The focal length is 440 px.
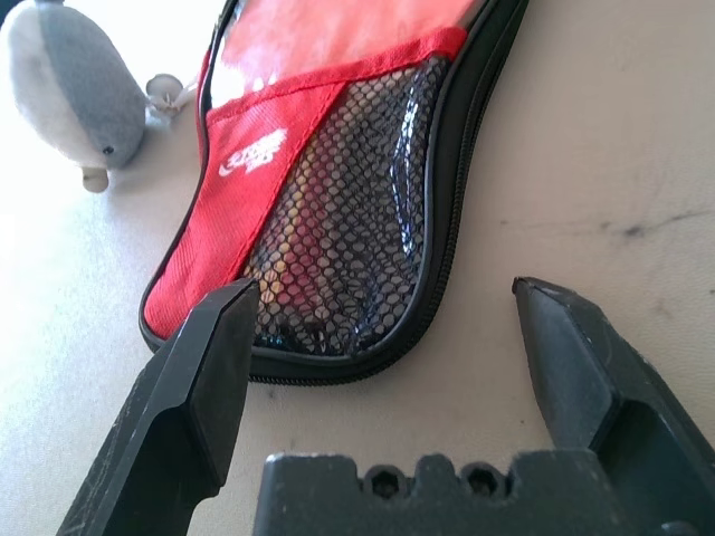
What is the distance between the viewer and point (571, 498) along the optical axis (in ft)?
0.188

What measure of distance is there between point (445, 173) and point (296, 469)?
10.7 cm

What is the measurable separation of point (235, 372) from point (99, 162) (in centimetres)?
20.7

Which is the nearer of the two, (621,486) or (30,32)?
(621,486)

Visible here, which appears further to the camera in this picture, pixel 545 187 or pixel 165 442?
pixel 545 187

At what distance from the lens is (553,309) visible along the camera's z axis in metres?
0.101

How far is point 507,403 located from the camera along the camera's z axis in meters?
0.119

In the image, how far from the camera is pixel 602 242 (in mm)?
125

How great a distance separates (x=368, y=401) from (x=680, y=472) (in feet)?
0.276

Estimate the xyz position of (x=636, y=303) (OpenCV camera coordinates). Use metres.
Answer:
(0.074, 0.009, 0.114)

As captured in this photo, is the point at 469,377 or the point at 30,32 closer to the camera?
the point at 469,377

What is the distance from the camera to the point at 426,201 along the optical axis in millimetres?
139

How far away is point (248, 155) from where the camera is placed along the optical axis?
0.611ft

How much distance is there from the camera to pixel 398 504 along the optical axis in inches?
2.24

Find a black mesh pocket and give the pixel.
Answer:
(335, 212)

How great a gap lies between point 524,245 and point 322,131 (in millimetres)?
87

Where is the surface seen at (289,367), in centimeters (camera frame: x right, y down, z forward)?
(-1.9, 3.2, 13.9)

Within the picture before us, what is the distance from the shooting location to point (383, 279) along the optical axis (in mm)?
138
